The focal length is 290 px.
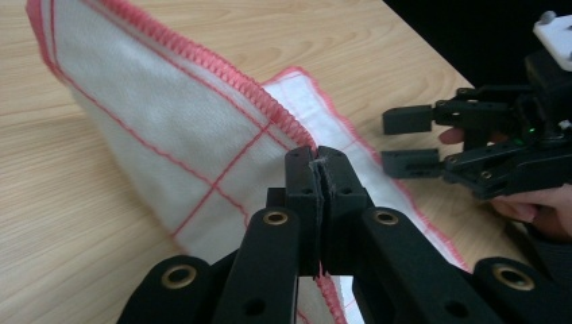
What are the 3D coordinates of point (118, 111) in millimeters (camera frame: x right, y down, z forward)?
(-80, -24, 139)

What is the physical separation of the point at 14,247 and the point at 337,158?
15.2 cm

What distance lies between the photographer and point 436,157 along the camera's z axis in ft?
0.698

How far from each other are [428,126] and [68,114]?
26.2 cm

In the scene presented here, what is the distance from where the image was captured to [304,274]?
81mm

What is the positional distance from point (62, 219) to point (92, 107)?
59 millimetres

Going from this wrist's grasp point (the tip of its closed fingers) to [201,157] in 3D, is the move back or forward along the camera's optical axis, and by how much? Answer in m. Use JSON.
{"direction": "forward", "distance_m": 0.032}

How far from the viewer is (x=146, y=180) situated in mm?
156

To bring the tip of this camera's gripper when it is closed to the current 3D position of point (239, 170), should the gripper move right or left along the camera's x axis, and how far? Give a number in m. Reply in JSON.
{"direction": "left", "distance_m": 0.031}

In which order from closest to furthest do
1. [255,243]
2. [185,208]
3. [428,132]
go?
[255,243] → [185,208] → [428,132]

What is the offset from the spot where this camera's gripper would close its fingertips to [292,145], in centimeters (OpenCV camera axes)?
(-0.8, -1.3, 0.4)

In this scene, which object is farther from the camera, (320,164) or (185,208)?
(185,208)

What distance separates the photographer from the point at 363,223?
0.071 meters

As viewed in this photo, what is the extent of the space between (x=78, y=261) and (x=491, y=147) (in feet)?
0.807

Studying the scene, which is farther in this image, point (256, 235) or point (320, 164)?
point (320, 164)

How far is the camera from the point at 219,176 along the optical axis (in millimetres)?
144

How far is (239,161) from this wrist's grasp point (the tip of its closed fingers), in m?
0.037

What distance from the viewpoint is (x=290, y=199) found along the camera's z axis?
78mm

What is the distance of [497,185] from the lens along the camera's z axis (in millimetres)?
183

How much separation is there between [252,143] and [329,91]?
0.595ft

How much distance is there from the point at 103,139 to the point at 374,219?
171 millimetres

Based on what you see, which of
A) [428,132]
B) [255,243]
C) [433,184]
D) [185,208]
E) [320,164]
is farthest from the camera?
[428,132]

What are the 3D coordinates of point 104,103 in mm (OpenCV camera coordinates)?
(-86, -28, 138)

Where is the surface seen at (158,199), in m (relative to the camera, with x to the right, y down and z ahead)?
(-0.069, 0.020, 0.159)

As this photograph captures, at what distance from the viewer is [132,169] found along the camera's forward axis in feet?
0.513

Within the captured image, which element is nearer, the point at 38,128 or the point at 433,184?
the point at 38,128

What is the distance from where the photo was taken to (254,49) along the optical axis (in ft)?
0.908
